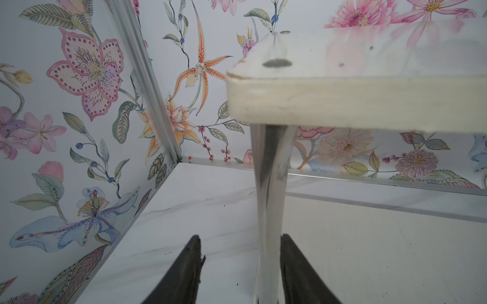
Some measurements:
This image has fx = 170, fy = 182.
| the chrome leg at (x=273, y=138) lateral displacement from the gripper axis (meters; use signs: + is left) | -0.015 |
| forward reach from fingertips to the chrome leg at (x=273, y=138) (meters) | 0.008 |
| Image-frame vertical shift to point the jaws at the chrome leg at (x=273, y=138) | up |
